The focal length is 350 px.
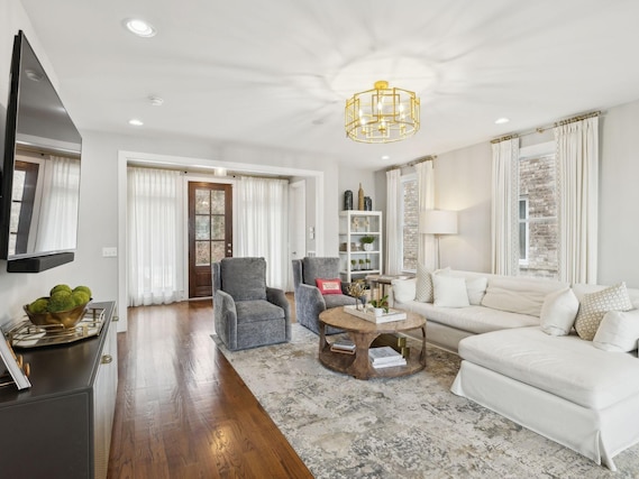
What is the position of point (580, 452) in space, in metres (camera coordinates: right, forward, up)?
(1.47, 1.97, -1.20)

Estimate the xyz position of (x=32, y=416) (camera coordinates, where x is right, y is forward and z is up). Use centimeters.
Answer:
(-91, 113, -56)

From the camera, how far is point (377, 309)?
3226mm

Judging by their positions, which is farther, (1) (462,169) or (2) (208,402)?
(1) (462,169)

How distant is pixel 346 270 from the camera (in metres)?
6.54

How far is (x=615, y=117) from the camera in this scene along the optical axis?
3.63 metres

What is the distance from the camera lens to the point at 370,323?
3.14 metres

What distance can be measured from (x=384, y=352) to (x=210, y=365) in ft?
5.46

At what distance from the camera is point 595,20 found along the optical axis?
2173 millimetres

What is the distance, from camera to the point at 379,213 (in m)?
6.71

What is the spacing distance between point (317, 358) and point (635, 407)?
2.40 metres

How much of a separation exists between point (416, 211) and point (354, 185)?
1.35 meters

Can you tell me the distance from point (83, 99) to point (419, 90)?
3.21 metres

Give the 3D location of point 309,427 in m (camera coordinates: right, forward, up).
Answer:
(-0.06, 2.29, -1.23)

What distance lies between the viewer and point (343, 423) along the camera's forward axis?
2.33 metres

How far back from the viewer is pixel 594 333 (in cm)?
260

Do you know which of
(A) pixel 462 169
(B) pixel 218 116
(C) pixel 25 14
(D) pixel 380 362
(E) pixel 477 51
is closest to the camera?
(C) pixel 25 14

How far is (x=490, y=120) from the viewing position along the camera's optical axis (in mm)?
4082

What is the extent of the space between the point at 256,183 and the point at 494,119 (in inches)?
182

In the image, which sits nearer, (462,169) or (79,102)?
(79,102)

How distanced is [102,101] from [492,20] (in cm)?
347

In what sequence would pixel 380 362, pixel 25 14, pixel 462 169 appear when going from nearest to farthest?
1. pixel 25 14
2. pixel 380 362
3. pixel 462 169

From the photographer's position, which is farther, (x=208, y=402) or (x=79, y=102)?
(x=79, y=102)
